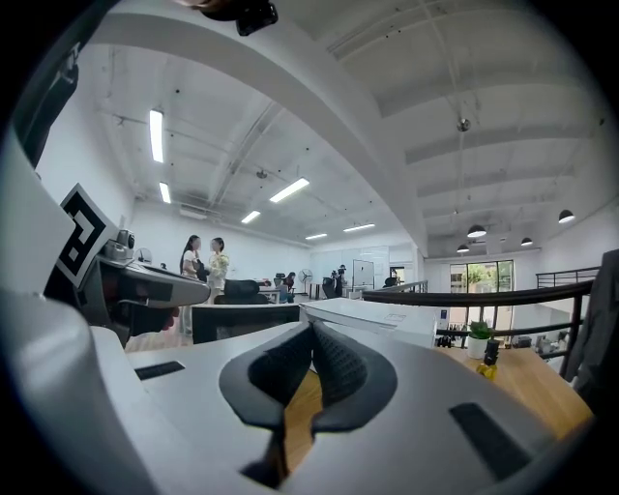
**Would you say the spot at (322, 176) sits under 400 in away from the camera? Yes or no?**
Yes.

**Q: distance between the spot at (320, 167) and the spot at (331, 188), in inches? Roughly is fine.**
41 in.

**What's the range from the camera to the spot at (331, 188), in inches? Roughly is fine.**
180 in.

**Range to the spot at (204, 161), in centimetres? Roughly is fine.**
306 cm.

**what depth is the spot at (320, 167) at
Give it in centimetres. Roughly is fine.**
363 cm.

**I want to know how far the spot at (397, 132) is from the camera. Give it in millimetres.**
2306 mm.

